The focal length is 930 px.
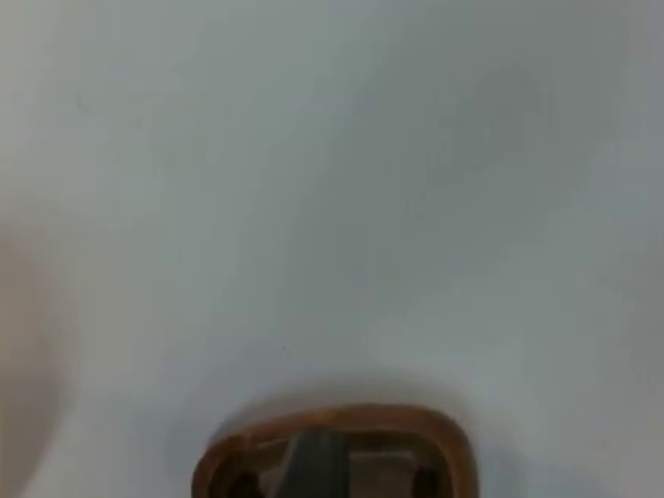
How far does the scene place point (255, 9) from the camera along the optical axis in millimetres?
370

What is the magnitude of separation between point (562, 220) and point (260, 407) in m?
0.131

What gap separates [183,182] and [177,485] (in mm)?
114

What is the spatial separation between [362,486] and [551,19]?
0.191 meters

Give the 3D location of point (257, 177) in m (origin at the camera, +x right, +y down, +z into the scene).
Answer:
(-0.029, -0.028, 0.358)

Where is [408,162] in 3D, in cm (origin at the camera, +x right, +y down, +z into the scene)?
(2.9, -3.3, 35.6)

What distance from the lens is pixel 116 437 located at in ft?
1.124

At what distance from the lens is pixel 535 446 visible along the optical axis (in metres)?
0.334

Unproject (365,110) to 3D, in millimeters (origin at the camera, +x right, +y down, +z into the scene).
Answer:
(13, -54, 360)

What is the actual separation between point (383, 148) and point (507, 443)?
0.118 m

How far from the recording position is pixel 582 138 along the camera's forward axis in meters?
0.354

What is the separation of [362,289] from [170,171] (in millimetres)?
88

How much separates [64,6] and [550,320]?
0.227m

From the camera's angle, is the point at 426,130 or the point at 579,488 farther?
the point at 426,130

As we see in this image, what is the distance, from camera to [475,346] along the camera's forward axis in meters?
0.342

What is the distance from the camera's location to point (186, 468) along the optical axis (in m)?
0.339

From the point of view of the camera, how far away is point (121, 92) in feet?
1.205

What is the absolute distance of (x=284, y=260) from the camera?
351 mm

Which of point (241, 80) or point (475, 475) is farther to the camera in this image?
point (241, 80)

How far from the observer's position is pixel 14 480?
0.342 m
